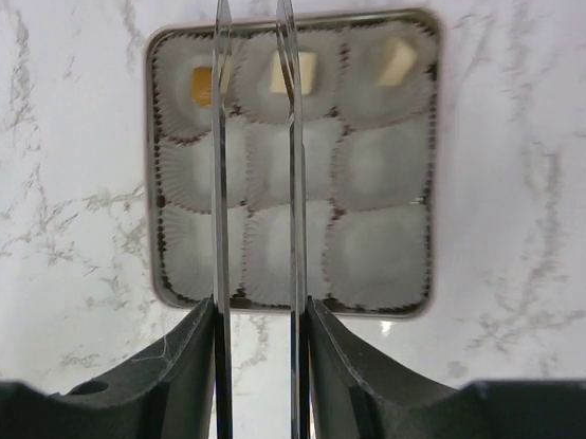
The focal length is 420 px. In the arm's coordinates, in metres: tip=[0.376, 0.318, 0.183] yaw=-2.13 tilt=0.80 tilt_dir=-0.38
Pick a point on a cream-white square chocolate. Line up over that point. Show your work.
Cream-white square chocolate: at (306, 58)
Spot straight below the gripper: (298, 265)
Gap right in the picture: about 0.005 m
Gap up in the picture: about 0.137 m
Picture right, in the arm's axes = (cos(yaw), sin(yaw)) = (cos(-2.13), sin(-2.13)) = (-0.531, -0.848)
Picture up, in the arm's axes = (-sin(yaw), cos(yaw)) = (0.848, -0.531)
Move = gap right * picture right + gap up * picture up = 0.005 * (-0.531, -0.848) + 0.137 * (0.848, -0.531) = (0.114, -0.077) m
New position = tip + move = (0.376, 0.318) + (0.114, -0.077) = (0.490, 0.241) m
Distance to move = sqrt(0.114^2 + (-0.077)^2) = 0.138 m
Already lined up (within 0.02 m)? 0.138 >= 0.02, so no
